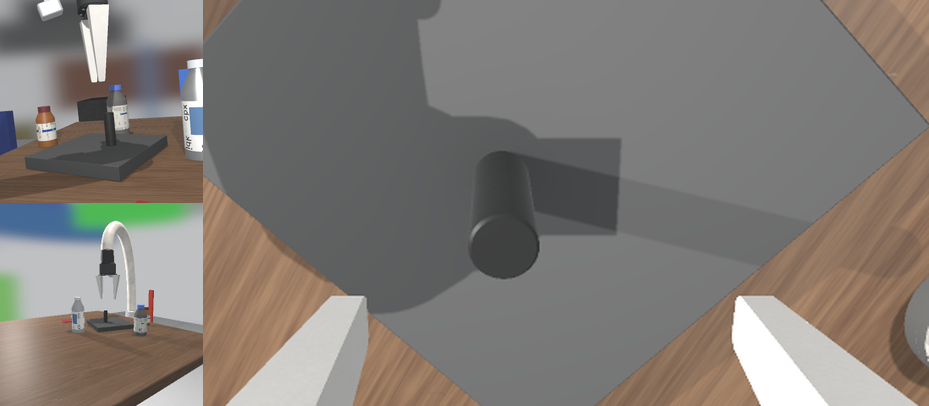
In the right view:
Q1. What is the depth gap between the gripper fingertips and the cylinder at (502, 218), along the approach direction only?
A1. To be level with the cylinder at (502, 218), the gripper must still advance 58 mm.

